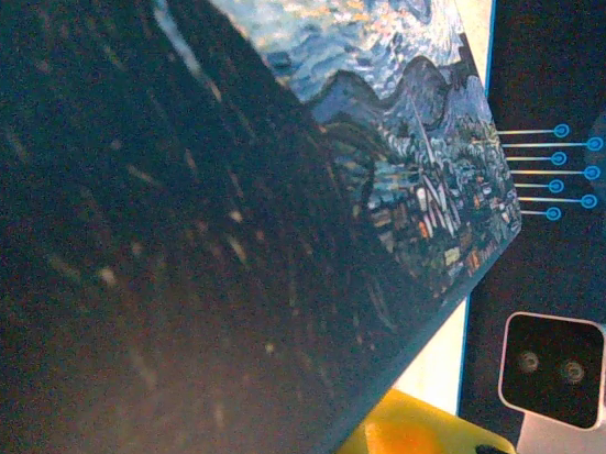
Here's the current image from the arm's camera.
<question>which one is more distant the spot at 576,57 or the spot at 552,369</question>
<answer>the spot at 576,57</answer>
<question>what depth is the spot at 537,232 at
Report lengths in centimetres. Roughly is fine.</question>
<answer>approximately 58 cm</answer>
<question>Am I right that the spot at 420,435 is closer to the camera than the spot at 583,263, or not? Yes or no?</question>
<answer>yes</answer>
<question>The spot at 487,361 is less than 30 cm from camera, true? Yes or no?</question>
<answer>no</answer>
<question>Roughly how far is the spot at 576,57 from the spot at 537,232 in the actual scene? Report lengths in centimetres. Roughly is fine.</question>
<answer>approximately 23 cm</answer>
<question>What's the straight distance from the spot at 592,90 over to the spot at 552,369? Report lengths in centimetres. Roughly is fine.</question>
<answer>approximately 52 cm</answer>
<question>I'm wondering how far the spot at 420,435 is from the spot at 583,263. Report lengths in centimetres. Roughly is fine.</question>
<answer>approximately 59 cm</answer>
